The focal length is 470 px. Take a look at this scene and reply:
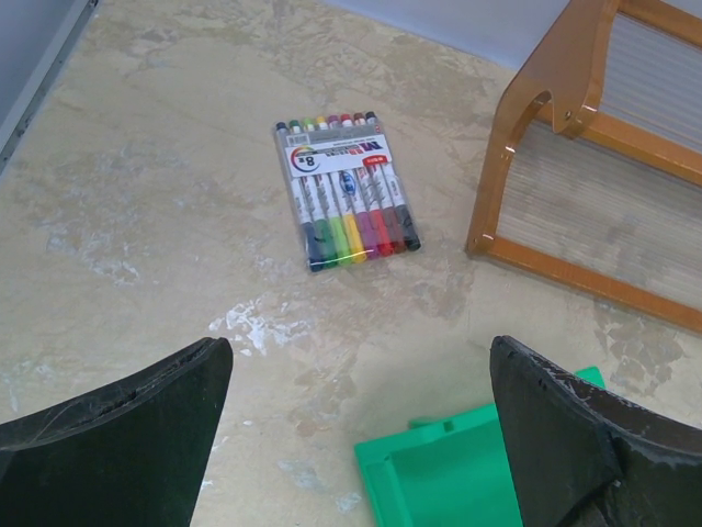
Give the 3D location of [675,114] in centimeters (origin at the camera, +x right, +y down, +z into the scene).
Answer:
(23.8, -10.9, 32.9)

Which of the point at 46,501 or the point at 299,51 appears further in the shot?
the point at 299,51

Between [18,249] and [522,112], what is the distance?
0.42 metres

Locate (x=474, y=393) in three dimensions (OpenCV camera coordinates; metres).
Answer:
(0.105, 0.110, 0.392)

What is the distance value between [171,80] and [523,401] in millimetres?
430

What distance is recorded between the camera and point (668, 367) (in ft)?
1.41

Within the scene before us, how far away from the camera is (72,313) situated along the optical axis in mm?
364

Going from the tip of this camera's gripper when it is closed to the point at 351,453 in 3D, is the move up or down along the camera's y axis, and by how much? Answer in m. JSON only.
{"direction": "down", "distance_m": 0.120}

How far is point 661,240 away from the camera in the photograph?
0.47 meters

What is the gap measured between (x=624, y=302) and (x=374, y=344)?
0.24m

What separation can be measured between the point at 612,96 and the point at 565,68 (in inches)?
1.56

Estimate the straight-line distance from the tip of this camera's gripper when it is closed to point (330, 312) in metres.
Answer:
0.25

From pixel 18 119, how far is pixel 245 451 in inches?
13.08

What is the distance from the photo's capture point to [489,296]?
0.42 meters

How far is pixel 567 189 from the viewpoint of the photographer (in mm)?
470

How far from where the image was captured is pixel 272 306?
1.273ft

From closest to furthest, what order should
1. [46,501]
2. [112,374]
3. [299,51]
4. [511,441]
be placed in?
[46,501] < [511,441] < [112,374] < [299,51]

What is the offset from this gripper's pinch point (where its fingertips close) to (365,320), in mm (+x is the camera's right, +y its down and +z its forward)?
(11, 21, 248)

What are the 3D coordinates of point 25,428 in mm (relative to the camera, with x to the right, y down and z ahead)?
(-52, 26, 78)

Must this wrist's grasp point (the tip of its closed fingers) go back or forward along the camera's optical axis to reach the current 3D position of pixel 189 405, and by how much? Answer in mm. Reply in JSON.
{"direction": "back", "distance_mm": 30}

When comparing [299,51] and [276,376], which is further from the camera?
[299,51]

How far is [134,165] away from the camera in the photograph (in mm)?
406

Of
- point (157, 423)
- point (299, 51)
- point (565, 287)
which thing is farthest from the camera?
point (299, 51)

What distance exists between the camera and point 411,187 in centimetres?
44.2

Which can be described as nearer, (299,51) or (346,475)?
(346,475)

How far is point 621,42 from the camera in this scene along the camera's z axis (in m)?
0.34

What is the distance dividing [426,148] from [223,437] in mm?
311
